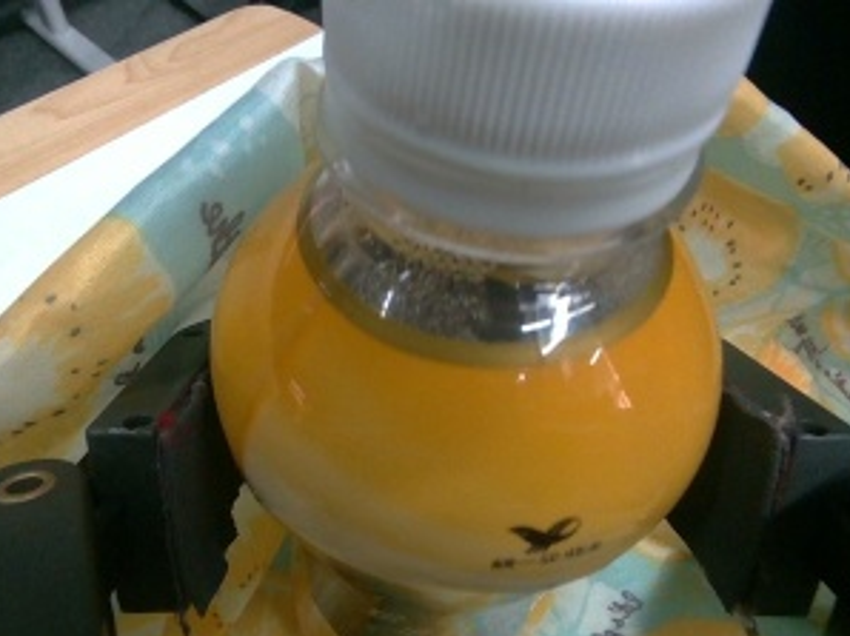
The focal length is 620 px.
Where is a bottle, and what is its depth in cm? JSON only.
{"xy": [466, 343], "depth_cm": 6.1}
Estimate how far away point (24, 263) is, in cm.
24.1
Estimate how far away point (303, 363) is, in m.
0.067
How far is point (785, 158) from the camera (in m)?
0.122
